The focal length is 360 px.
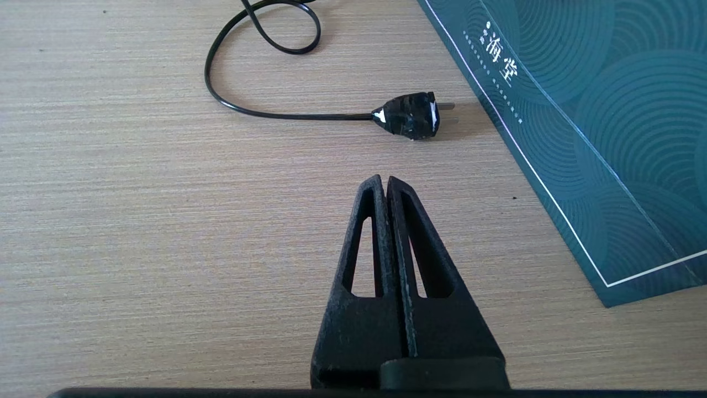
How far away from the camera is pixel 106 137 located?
23.7 centimetres

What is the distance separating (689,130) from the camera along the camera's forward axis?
0.457 ft

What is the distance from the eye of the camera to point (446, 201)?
23.1cm

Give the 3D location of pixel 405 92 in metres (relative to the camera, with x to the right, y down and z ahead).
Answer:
(0.036, -0.079, 0.261)

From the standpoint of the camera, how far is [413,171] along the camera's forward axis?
0.238m

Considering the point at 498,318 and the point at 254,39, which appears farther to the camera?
the point at 254,39

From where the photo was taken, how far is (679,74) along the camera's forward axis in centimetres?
13.6

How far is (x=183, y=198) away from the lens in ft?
0.728

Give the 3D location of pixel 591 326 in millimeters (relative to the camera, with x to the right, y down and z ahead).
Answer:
(136, 73, 203)

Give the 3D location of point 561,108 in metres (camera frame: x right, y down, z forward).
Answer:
(0.114, -0.051, 0.195)

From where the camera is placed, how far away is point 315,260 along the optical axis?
0.684 feet

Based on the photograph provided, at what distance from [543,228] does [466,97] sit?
0.109m

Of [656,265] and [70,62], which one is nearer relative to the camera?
[656,265]

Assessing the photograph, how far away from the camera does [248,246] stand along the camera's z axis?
211mm

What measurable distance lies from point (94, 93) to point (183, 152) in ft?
0.279

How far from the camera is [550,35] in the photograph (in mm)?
184

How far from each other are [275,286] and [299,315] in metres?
0.021

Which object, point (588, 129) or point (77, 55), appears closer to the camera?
point (588, 129)

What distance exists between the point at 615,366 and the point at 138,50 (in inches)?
14.80

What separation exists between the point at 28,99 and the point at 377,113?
9.57 inches

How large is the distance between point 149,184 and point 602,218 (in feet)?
0.882
